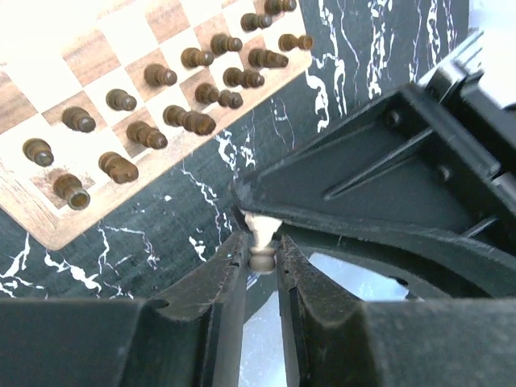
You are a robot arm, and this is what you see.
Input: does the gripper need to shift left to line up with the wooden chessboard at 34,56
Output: Yes.
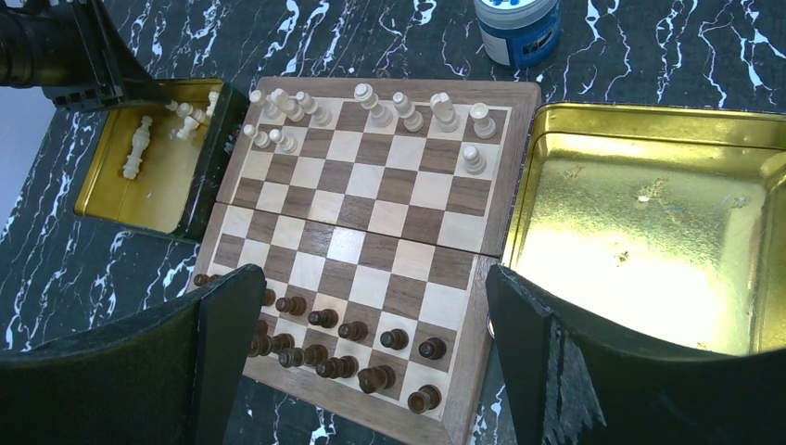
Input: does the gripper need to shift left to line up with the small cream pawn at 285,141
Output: Yes.
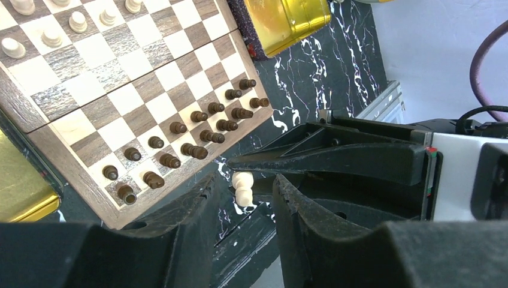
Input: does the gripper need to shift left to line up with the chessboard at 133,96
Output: Yes.
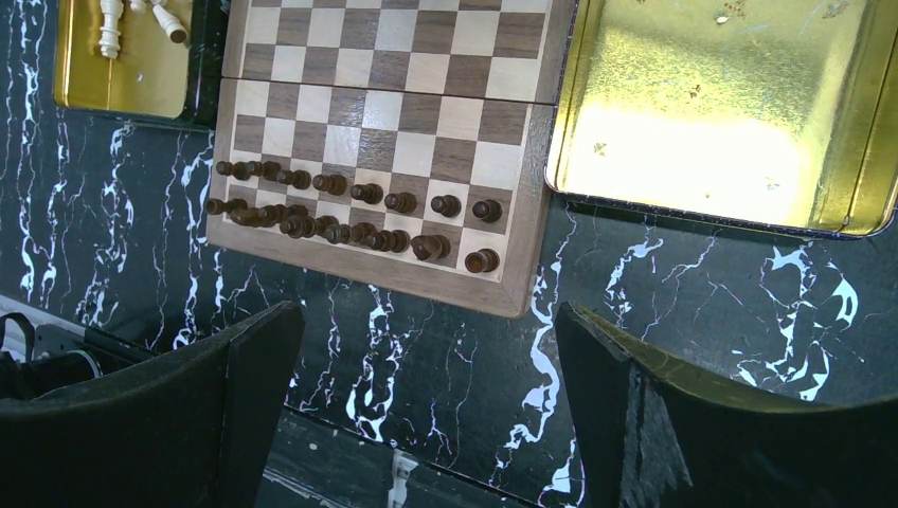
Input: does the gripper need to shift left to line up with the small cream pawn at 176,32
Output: Yes.
